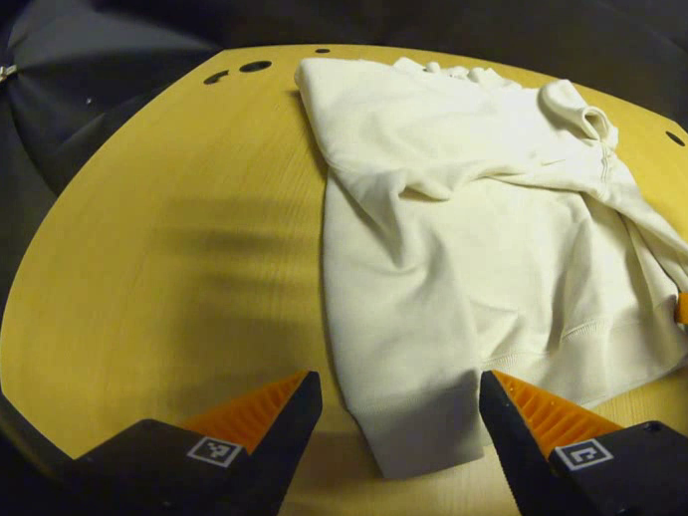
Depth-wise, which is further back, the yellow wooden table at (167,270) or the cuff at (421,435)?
The yellow wooden table
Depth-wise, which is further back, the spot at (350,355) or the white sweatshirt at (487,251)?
The white sweatshirt at (487,251)
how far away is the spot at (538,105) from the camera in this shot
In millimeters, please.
297 millimeters
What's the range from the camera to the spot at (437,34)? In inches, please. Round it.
16 inches
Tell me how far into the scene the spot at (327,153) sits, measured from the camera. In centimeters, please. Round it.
25 centimeters
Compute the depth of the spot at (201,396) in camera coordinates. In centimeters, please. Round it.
16 centimeters
